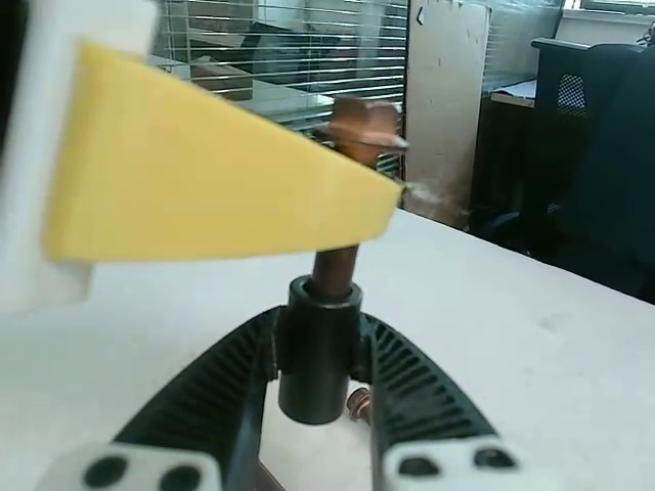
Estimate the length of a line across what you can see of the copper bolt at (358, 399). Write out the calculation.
True span ≈ 1.6 cm
Edge pixels: (358, 389), (358, 419)
Span in the image = 419 − 389 = 30 px
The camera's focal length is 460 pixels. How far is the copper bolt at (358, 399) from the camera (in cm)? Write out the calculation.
Depth = focal length × true span / span in the image = 460 × 1.6 / 30 = 24.5 cm
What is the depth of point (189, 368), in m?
0.100
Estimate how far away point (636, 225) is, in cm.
53.2
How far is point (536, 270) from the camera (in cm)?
41.8
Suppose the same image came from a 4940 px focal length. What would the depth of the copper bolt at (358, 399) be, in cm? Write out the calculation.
Depth = focal length × true span / span in the image = 4940 × 1.6 / 30 = 263.5 cm
